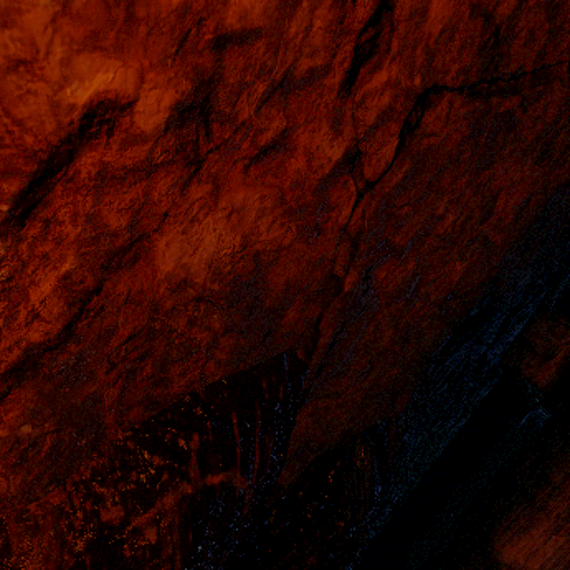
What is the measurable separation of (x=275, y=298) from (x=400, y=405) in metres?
1.21

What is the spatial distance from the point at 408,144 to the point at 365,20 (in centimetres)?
49

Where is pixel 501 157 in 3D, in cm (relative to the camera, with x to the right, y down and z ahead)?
(76, -46, 206)

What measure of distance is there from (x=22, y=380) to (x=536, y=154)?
2.00m

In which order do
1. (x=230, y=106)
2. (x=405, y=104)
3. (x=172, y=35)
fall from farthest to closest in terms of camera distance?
1. (x=405, y=104)
2. (x=230, y=106)
3. (x=172, y=35)

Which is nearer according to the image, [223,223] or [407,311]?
[223,223]

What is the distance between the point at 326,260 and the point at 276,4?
0.84m

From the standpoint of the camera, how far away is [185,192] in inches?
46.4

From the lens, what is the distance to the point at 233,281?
4.89 feet

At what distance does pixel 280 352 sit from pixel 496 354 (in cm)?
188

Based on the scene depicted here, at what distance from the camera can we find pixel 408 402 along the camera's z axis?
105 inches

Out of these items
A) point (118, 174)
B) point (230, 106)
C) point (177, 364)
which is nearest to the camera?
point (118, 174)

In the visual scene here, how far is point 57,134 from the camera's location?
83 cm

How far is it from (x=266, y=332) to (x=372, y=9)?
36.4 inches

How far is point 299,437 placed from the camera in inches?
83.8

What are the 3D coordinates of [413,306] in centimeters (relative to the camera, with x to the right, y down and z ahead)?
(51, 9, 226)

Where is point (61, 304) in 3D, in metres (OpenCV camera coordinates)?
(-0.47, 0.04, 1.05)

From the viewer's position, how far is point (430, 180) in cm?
188

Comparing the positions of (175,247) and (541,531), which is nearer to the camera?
(175,247)

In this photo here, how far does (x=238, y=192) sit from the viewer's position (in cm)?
134

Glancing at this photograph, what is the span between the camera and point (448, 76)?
5.45 ft

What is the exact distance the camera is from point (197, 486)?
152 centimetres

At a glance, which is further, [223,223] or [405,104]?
[405,104]
